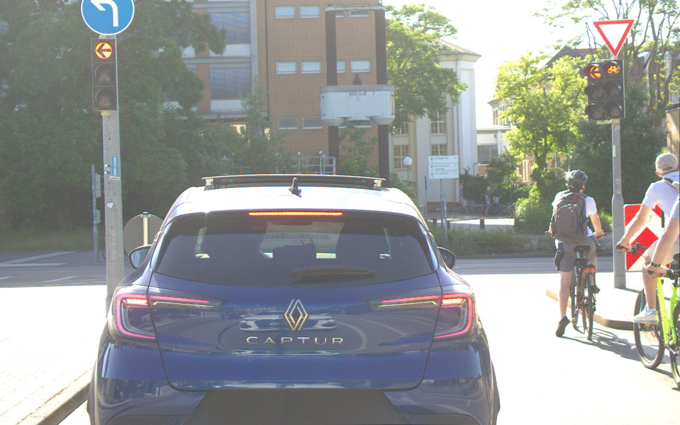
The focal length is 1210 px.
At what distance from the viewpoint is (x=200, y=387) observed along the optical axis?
485 cm

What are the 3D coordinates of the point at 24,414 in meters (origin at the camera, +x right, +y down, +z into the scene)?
(-2.02, 1.33, 7.84)

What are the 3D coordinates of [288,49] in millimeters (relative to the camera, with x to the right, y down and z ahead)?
(-3212, -10296, 79412)

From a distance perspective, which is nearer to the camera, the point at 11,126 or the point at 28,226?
the point at 11,126

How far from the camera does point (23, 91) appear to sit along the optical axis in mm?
62907

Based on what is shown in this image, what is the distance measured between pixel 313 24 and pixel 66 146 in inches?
1253

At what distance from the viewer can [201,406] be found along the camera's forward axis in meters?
4.84

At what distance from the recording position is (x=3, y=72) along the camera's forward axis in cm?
5144

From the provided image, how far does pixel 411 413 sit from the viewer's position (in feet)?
16.0

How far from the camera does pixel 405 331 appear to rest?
4902 mm

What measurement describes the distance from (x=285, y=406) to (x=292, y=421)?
0.07m

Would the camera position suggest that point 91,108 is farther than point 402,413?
Yes

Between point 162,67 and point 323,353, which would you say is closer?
point 323,353

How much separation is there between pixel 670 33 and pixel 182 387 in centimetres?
6499

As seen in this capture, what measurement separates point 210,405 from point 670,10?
234ft

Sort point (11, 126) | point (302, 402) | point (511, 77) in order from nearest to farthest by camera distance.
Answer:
point (302, 402)
point (11, 126)
point (511, 77)

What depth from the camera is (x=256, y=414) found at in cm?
489

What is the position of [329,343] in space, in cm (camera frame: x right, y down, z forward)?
(-3, 54, 484)

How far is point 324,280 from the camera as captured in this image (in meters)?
4.92

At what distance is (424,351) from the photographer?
4930 millimetres

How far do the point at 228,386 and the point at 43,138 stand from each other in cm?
4755

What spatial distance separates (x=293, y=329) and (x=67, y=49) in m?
47.3

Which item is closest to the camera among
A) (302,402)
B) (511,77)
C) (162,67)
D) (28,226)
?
(302,402)
